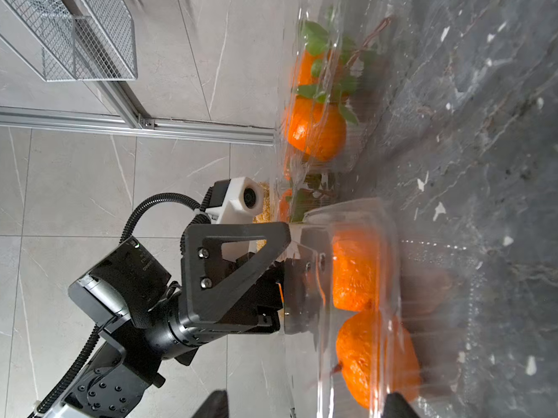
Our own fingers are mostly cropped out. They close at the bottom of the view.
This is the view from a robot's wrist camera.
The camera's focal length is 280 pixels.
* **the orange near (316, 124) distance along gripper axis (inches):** 6.4
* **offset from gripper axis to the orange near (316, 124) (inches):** right 0.1, up 2.7
